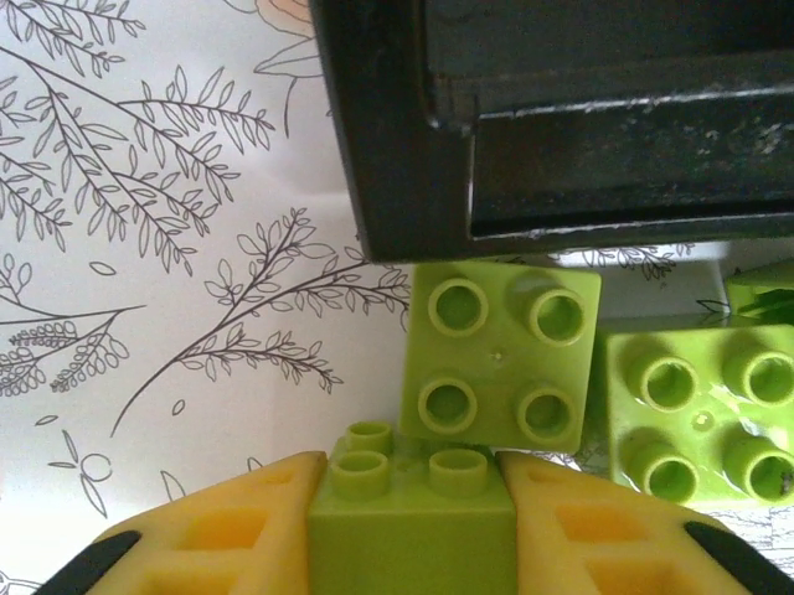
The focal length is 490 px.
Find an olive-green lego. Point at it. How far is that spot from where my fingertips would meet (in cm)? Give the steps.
Where the fingertips would meet: pixel (410, 474), depth ≈ 9.4 cm
Olive-green lego: pixel (412, 517), depth ≈ 7.2 cm
Forward = object depth − fingertip depth = 7.2 − 9.4 = -2.2 cm
Right of the fingertips ≈ 0.0 cm
Down from the fingertips ≈ -0.2 cm
Distance = √(forward² + right² + down²) = √((-2.2)² + 0.0² + (-0.2)²) = 2.2 cm
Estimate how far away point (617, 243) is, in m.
0.07
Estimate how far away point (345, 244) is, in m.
0.10
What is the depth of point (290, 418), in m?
0.10
